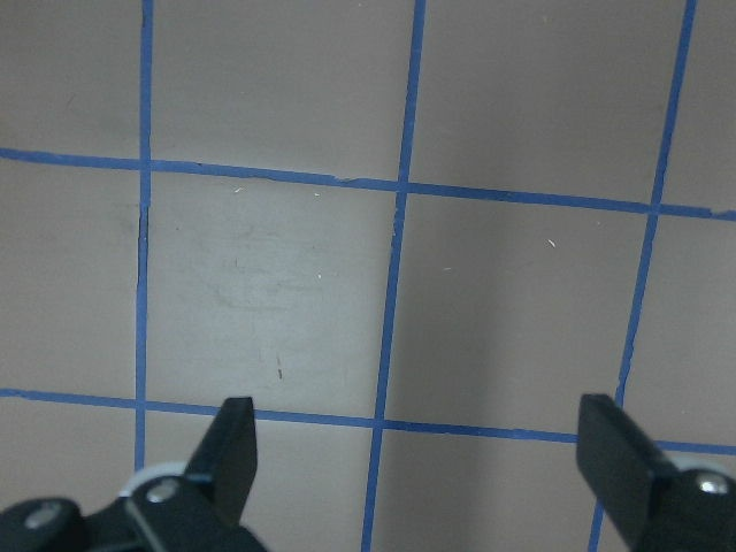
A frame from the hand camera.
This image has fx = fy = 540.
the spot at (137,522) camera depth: 9 centimetres
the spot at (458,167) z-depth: 50 centimetres
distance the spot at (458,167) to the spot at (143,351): 36 centimetres
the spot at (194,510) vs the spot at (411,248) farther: the spot at (411,248)
